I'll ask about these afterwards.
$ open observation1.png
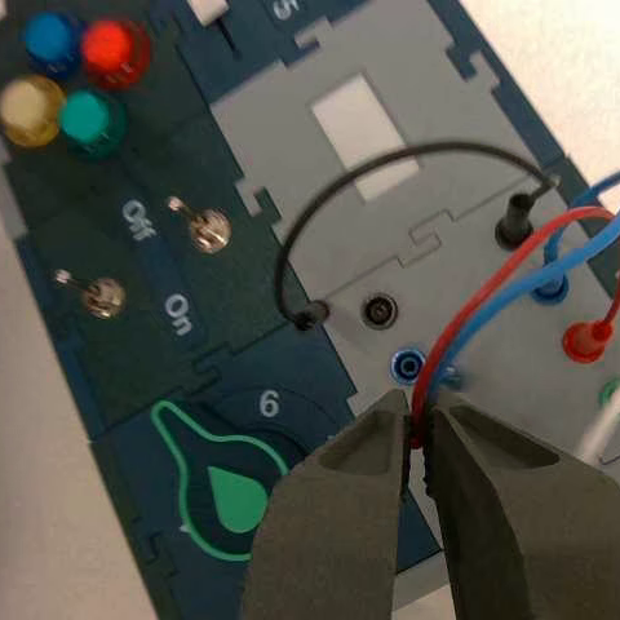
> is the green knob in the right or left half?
Left
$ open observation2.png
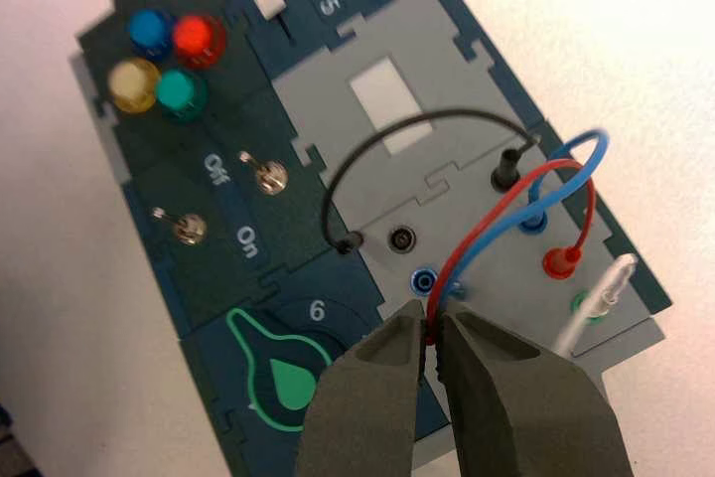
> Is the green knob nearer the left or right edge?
Left
